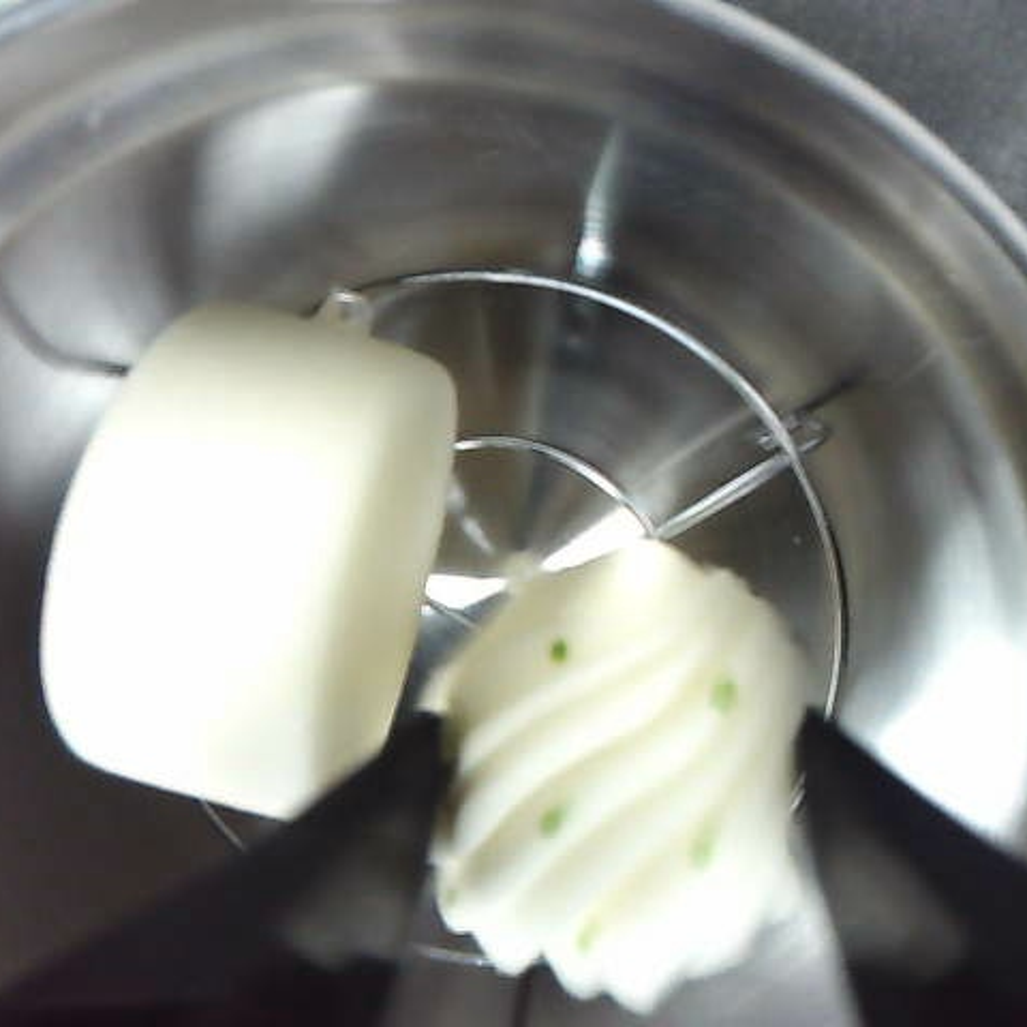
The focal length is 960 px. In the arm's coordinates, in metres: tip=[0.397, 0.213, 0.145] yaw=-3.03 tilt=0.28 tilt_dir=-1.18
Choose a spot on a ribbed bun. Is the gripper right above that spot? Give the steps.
Ribbed bun: at (623, 801)
Spot straight below the gripper: (626, 742)
Offset right in the picture ≈ 0.001 m
Offset up in the picture ≈ -0.002 m
Picture right, in the arm's axes = (cos(yaw), sin(yaw)) = (cos(-3.03), sin(-3.03)) = (-0.994, -0.111)
Picture up, in the arm's axes = (-sin(yaw), cos(yaw)) = (0.111, -0.994)
Move = offset right × picture right + offset up × picture up = 0.001 × (-0.994, -0.111) + (-0.002) × (0.111, -0.994) = (-0.001, 0.002) m
Target = tip + move = (0.397, 0.213) + (-0.001, 0.002) = (0.396, 0.215) m
Length of the move = √((-0.001)² + 0.002²) = 0.002 m
Lined up (within 0.02 m)? 0.002 < 0.02, so yes
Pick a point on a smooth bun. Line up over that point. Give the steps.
Smooth bun: at (236, 557)
Spot straight below the gripper: (626, 742)
Offset right in the picture ≈ -0.041 m
Offset up in the picture ≈ 0.027 m
Picture right, in the arm's axes = (cos(yaw), sin(yaw)) = (cos(-3.03), sin(-3.03)) = (-0.994, -0.111)
Picture up, in the arm's axes = (-sin(yaw), cos(yaw)) = (0.111, -0.994)
Move = offset right × picture right + offset up × picture up = -0.041 × (-0.994, -0.111) + 0.027 × (0.111, -0.994) = (0.044, -0.022) m
Target = tip + move = (0.397, 0.213) + (0.044, -0.022) = (0.441, 0.191) m
Length of the move = √(0.044² + (-0.022)²) = 0.049 m
Lined up before the move (within 0.02 m)? 0.049 ≥ 0.02, so no
